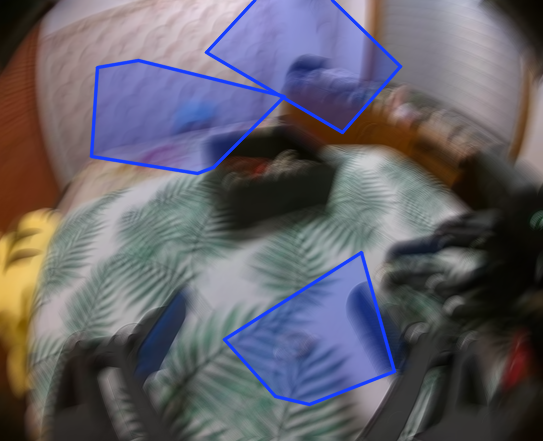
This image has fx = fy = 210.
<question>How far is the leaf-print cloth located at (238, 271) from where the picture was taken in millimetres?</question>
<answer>179 mm</answer>
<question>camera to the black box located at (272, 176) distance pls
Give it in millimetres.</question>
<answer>186 mm</answer>
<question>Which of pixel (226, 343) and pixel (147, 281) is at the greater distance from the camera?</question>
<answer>pixel (147, 281)</answer>
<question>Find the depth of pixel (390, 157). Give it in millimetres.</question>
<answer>405 mm</answer>
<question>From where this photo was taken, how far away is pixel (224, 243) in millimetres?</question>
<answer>201 mm</answer>
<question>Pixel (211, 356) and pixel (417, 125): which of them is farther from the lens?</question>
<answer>pixel (417, 125)</answer>
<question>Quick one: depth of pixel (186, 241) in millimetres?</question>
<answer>199 mm</answer>
